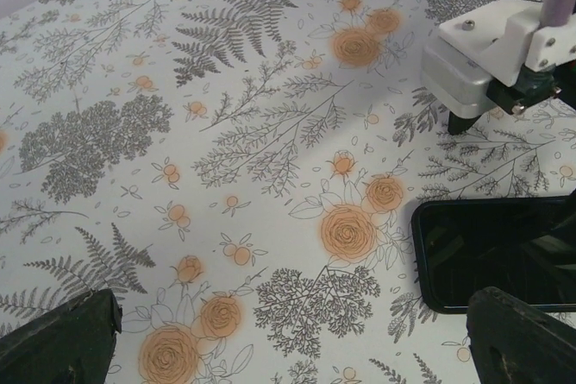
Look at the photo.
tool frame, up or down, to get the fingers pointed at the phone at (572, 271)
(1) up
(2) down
2

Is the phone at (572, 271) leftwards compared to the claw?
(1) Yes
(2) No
2

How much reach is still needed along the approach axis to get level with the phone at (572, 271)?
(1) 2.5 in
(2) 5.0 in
2

